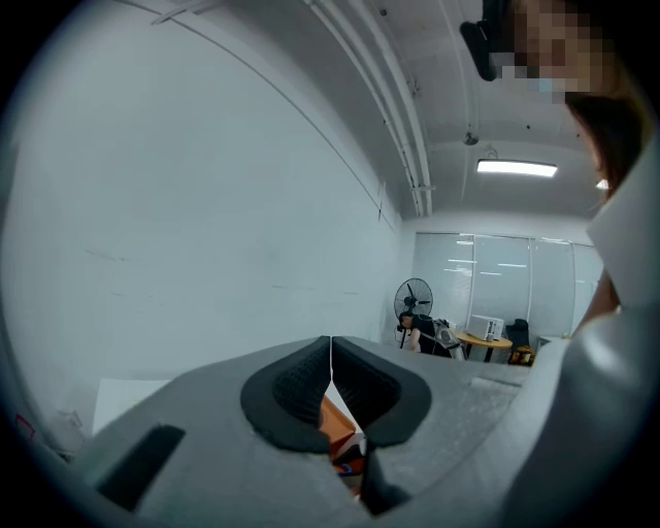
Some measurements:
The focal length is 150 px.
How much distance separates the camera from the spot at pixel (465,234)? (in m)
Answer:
2.28
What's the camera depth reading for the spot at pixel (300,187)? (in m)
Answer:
0.86
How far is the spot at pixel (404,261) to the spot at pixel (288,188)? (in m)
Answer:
2.64
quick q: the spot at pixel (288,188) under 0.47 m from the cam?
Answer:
No
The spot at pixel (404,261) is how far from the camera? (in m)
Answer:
2.82
